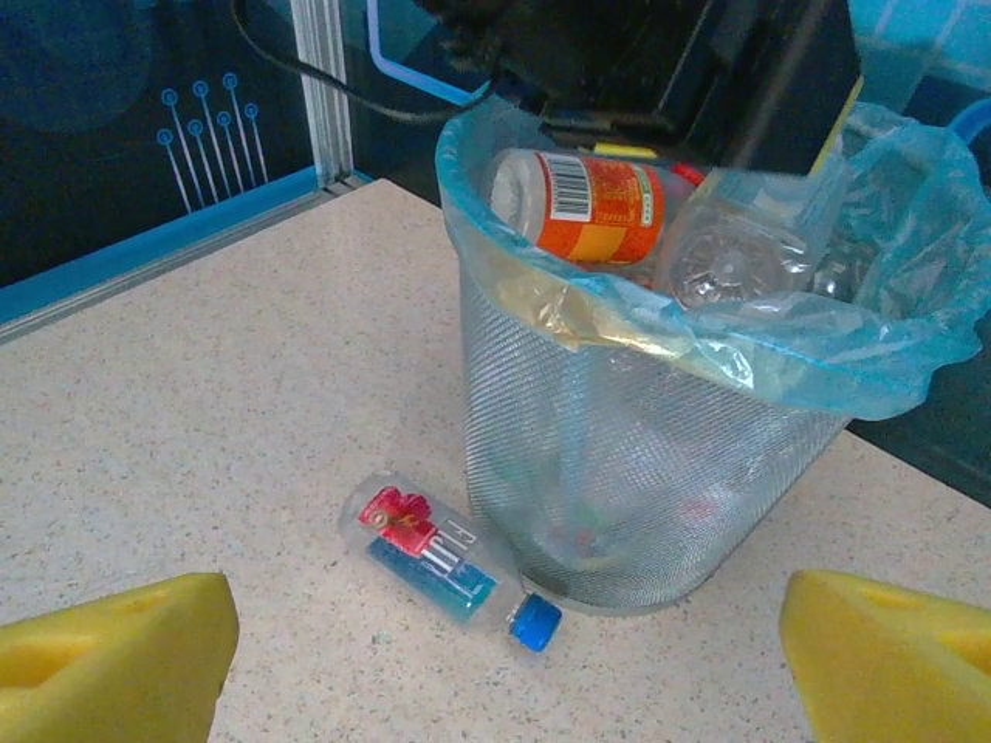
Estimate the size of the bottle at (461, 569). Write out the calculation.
True span ≈ 15.9 cm
Endpoints: (355, 493), (552, 635)
Span in pixels = √((552 − 355)² + (635 − 493)²) = 243 px
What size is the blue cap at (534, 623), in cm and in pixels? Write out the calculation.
True span ≈ 3.0 cm
Endpoints: (523, 643), (548, 600)
Span in pixels = √((548 − 523)² + (643 − 600)²) = 50 px
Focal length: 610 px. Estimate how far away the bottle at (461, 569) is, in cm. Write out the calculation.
Distance from the camera = focal length × true span / span in pixels = 610 × 15.9 / 243 = 39.9 cm
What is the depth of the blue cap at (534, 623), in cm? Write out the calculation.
Distance from the camera = focal length × true span / span in pixels = 610 × 3.0 / 50 = 36.6 cm
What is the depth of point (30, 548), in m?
0.424
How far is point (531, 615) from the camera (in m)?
0.379
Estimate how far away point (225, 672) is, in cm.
9.1
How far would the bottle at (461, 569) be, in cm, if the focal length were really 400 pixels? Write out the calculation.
Distance from the camera = focal length × true span / span in pixels = 400 × 15.9 / 243 = 26.2 cm
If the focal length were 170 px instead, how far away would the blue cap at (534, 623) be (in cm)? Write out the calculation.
Distance from the camera = focal length × true span / span in pixels = 170 × 3.0 / 50 = 10.2 cm
